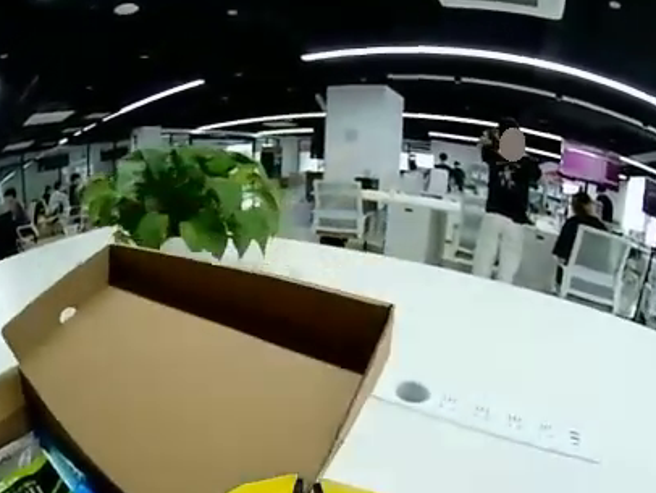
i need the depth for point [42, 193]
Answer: 443.7 centimeters.
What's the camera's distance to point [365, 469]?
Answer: 25.1 centimeters.
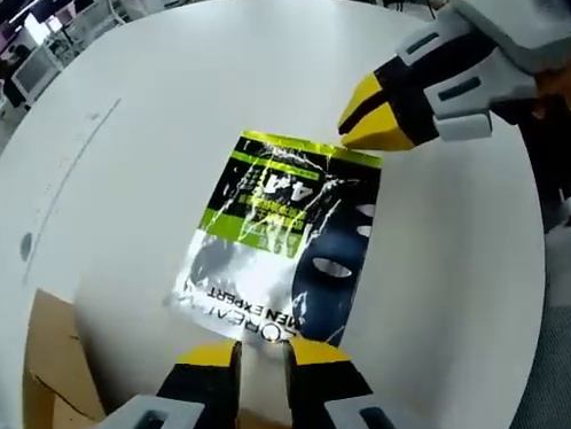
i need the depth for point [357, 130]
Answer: 14.4 centimeters.
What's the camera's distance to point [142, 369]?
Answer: 13.1 centimeters.
